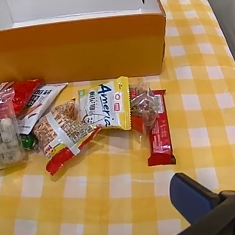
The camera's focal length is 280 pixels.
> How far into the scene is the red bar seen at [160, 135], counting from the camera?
Approx. 37.1cm.
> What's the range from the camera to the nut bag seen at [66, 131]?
Approx. 34.1cm.
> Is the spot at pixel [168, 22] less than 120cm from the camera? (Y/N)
Y.
